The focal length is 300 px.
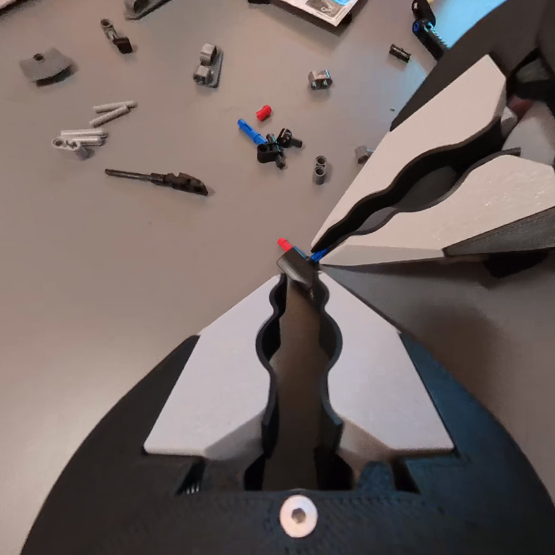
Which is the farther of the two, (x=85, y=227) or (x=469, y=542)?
(x=85, y=227)

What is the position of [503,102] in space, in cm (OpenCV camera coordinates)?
(8.7, -6.6, 11.6)

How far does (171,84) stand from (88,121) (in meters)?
0.058

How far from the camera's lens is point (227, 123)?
209 mm

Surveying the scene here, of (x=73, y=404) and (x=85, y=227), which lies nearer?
(x=73, y=404)

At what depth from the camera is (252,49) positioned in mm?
236

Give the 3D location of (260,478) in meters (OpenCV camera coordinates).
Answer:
(-0.007, 0.092, 0.129)

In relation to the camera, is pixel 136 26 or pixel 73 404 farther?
pixel 136 26

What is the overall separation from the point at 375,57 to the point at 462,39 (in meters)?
0.135

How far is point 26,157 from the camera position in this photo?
0.195 m

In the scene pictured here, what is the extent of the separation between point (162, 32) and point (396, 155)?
204 millimetres

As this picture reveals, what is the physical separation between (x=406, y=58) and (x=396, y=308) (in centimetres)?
19.3

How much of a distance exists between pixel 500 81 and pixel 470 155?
0.024 meters

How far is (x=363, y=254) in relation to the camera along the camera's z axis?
0.475 ft

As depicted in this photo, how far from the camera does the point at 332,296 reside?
112mm

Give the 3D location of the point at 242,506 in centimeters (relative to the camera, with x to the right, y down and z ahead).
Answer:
(-0.6, 3.8, 4.7)

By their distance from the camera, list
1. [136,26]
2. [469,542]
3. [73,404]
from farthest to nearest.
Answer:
[136,26] → [73,404] → [469,542]

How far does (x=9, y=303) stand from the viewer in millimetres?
160

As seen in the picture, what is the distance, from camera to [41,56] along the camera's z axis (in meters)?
0.217

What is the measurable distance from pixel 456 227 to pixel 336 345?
0.072 meters

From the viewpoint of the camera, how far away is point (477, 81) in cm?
11.6

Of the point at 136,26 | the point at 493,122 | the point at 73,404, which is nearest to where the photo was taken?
the point at 493,122

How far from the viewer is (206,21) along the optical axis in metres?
0.245
